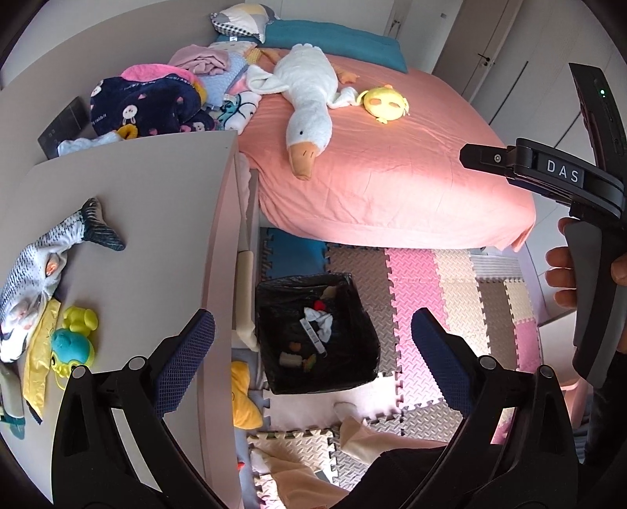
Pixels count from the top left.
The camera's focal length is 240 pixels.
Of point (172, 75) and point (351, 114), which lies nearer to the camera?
point (172, 75)
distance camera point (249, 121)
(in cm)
71.3 centimetres
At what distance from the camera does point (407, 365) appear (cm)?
87.8 centimetres
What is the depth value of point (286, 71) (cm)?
75.0 centimetres
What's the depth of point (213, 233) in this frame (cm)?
21.6 centimetres
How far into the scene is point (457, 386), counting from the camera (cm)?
6.2 centimetres
